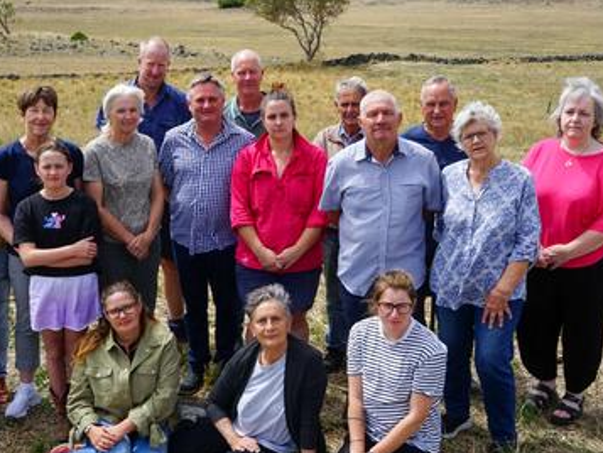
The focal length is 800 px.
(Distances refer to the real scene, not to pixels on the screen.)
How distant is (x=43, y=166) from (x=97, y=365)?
1.14 m

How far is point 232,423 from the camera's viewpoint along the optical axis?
4.42 m

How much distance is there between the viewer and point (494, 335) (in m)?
4.24

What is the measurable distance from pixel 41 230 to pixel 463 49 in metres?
45.0

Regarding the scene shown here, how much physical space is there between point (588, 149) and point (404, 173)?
3.51 feet

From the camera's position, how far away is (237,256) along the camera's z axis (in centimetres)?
494

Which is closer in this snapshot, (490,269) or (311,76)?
(490,269)

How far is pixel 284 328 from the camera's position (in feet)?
13.5

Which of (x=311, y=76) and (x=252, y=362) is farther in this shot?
(x=311, y=76)

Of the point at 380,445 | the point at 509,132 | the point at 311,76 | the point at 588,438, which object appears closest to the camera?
the point at 380,445

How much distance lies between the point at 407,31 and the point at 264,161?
2434 inches

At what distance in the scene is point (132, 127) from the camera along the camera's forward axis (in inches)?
187

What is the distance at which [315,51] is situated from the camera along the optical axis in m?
43.8

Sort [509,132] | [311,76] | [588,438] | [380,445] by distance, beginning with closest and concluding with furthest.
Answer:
[380,445]
[588,438]
[509,132]
[311,76]

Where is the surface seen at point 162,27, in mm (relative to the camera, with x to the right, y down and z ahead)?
(-12333, -17665, 70717)

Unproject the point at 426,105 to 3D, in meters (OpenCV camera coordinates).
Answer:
(0.76, -0.73, 4.89)

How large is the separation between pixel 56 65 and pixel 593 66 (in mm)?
25367

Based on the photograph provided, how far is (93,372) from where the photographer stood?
14.3 feet

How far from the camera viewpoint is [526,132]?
57.7 feet

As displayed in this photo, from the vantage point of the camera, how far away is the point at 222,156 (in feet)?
16.3

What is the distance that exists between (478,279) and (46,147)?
2469mm

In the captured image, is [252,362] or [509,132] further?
[509,132]

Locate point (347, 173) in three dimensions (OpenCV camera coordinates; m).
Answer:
(0.26, -0.30, 4.53)
